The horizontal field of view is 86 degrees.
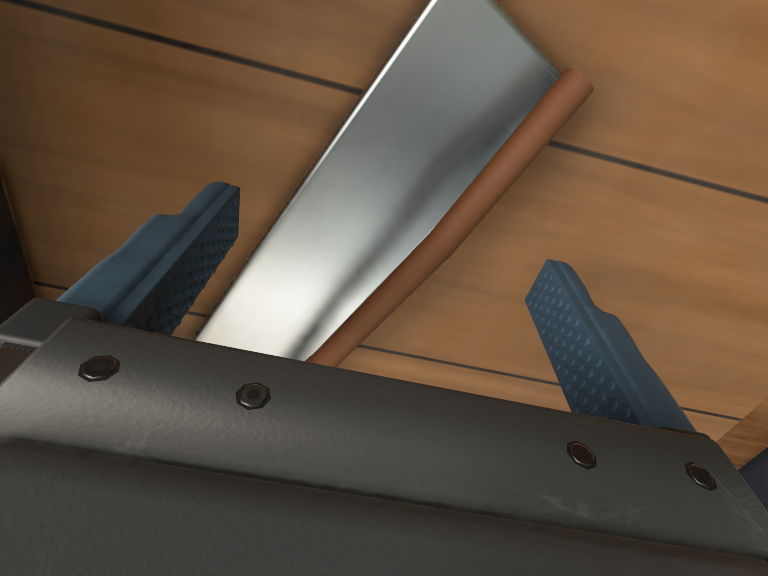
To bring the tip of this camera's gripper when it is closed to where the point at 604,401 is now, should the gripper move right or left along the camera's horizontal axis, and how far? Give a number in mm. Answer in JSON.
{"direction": "right", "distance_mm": 53}

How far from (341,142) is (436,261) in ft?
0.20

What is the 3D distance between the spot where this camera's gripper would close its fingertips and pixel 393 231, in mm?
36

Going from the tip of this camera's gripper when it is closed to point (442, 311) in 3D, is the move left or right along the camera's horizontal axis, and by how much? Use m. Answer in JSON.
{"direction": "right", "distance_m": 0.028}

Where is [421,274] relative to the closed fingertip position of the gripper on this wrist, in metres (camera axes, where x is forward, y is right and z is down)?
(0.009, 0.011, 0.010)

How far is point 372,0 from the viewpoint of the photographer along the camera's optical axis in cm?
14.4

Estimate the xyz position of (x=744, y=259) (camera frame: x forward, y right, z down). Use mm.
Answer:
(199, 173, -14)

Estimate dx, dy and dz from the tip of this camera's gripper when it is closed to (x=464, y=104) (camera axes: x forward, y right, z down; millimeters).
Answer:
(3, 27, -54)

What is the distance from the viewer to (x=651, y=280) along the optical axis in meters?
0.21

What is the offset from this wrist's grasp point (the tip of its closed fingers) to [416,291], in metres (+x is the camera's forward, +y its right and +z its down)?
(0.062, 0.013, 0.017)

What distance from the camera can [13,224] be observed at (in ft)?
0.63

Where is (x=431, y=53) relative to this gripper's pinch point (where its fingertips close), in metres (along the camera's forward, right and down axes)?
(-0.006, 0.013, -0.068)

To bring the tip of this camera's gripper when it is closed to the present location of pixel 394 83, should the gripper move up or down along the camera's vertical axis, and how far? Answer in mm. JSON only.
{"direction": "up", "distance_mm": 60}

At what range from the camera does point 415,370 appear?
0.810ft

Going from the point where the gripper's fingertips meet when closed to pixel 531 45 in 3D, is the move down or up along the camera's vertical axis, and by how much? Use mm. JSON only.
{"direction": "up", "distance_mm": 69}

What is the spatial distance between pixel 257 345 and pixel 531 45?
187 mm

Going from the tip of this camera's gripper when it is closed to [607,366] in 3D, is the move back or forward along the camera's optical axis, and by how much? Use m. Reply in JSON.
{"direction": "back", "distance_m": 0.044}

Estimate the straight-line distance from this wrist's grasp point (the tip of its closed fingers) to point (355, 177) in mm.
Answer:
40

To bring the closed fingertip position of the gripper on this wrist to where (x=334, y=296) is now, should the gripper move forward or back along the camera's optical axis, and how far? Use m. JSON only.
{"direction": "forward", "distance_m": 0.055}

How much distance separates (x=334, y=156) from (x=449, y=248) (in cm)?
6.0
